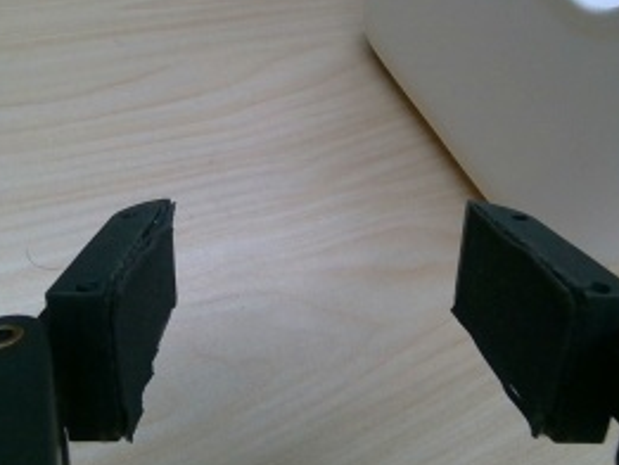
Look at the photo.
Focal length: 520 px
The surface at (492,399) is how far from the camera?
~17.0 centimeters.

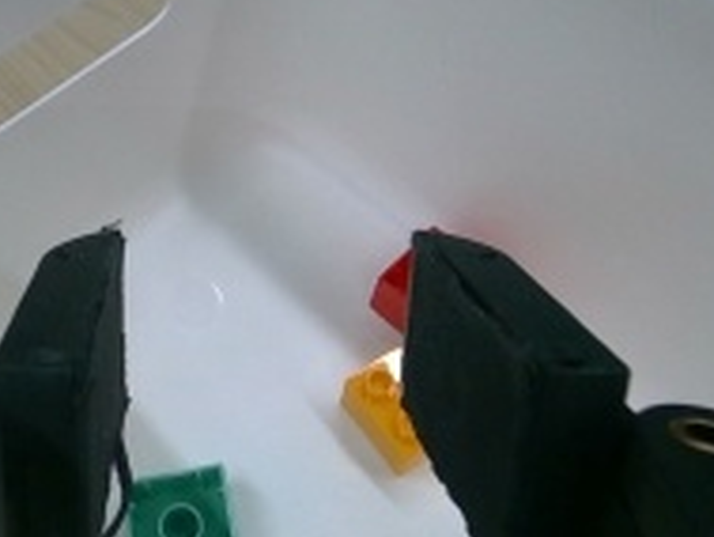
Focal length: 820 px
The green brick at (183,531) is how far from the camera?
~24.5 centimeters.

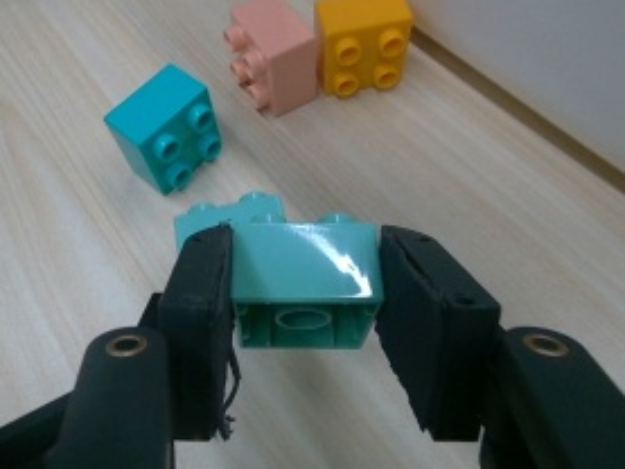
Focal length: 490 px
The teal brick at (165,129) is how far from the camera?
~15.7 centimeters.

